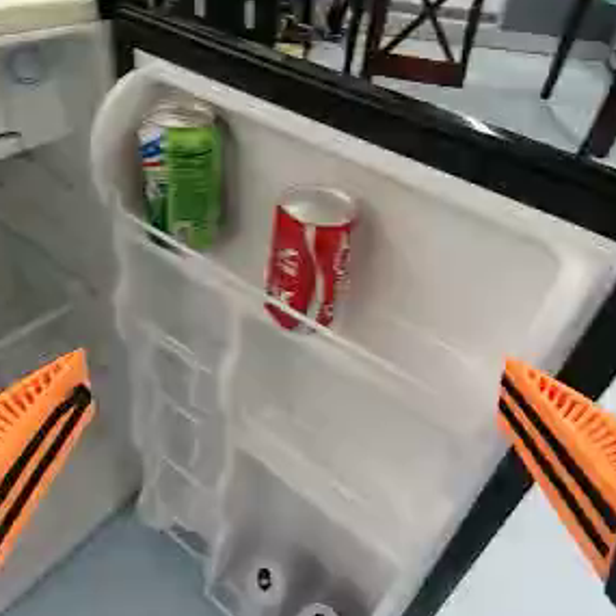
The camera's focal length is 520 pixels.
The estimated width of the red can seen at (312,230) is 5.3 cm.
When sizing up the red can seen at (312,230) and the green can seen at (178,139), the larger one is the green can.
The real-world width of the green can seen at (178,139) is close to 6.1 cm.
